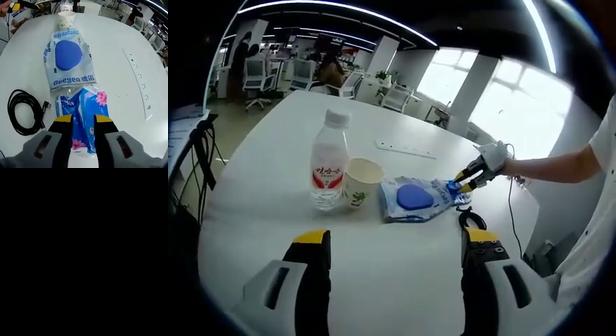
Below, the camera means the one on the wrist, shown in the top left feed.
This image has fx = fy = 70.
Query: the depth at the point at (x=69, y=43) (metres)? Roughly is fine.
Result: Roughly 0.20m.
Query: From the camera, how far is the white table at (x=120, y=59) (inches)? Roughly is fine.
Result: The depth is 9in.
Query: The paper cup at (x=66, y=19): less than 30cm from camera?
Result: Yes.
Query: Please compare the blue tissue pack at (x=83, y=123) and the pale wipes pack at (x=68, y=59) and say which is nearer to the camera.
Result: It's the blue tissue pack.
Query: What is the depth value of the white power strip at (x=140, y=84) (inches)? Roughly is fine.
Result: Close to 8in.
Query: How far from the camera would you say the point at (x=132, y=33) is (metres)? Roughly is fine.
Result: Estimated at 0.40m.
